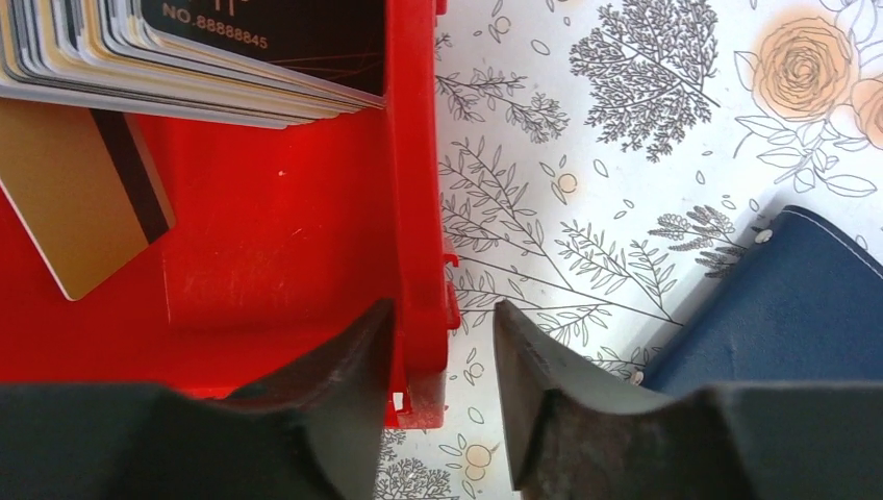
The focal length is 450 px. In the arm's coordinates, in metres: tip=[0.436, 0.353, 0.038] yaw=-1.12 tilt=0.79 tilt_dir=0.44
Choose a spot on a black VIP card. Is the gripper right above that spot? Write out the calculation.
Black VIP card: pixel (317, 36)
Spot straight below the gripper: (443, 310)
Offset right in the image ≈ -0.036 m
Offset up in the image ≈ 0.083 m
Image right, in the arm's axes = (cos(yaw), sin(yaw)) = (cos(-1.12), sin(-1.12)) = (0.436, -0.900)
Image up, in the arm's axes = (-sin(yaw), cos(yaw)) = (0.900, 0.436)
Move = offset right × image right + offset up × image up = -0.036 × (0.436, -0.900) + 0.083 × (0.900, 0.436) = (0.059, 0.069) m
Target = tip + move = (0.436, 0.353) + (0.059, 0.069) = (0.495, 0.422) m
Distance to move = √(0.059² + 0.069²) = 0.091 m
Lined up (within 0.02 m)? 0.091 ≥ 0.02, so no
